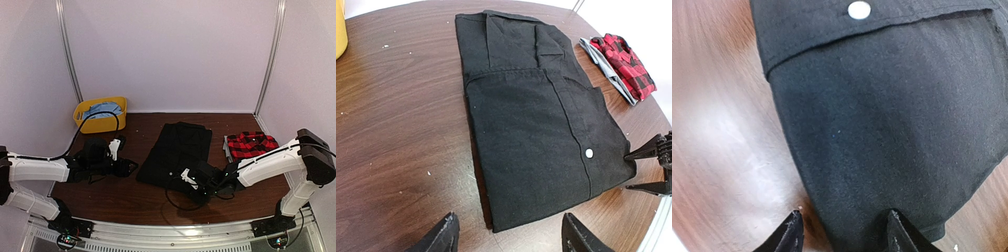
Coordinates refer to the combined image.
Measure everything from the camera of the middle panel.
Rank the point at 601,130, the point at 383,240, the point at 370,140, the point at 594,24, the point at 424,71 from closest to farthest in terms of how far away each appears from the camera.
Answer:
the point at 383,240 < the point at 370,140 < the point at 424,71 < the point at 601,130 < the point at 594,24

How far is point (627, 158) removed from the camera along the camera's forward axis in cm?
25.7

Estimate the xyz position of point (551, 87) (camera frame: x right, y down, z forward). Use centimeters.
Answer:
(6.7, -6.8, 26.7)

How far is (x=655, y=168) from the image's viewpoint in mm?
316

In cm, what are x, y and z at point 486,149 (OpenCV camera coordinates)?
(-2.5, 2.0, 20.0)

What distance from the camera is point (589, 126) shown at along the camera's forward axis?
0.266 m

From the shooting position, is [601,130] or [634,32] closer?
[601,130]

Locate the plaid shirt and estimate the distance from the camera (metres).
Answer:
(625, 63), 0.403 metres

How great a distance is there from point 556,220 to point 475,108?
17.6 centimetres

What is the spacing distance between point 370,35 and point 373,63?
9.4cm

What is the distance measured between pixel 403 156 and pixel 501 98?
0.482 ft

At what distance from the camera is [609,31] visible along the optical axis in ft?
1.957

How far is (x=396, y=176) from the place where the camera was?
0.162 meters

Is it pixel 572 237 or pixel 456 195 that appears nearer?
pixel 572 237

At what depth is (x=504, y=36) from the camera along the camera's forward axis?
0.312 meters

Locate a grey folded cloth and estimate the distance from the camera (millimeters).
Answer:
(603,63), 395 millimeters

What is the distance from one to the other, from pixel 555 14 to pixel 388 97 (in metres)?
0.575

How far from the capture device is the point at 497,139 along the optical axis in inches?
8.21

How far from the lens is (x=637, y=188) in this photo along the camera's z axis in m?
0.223
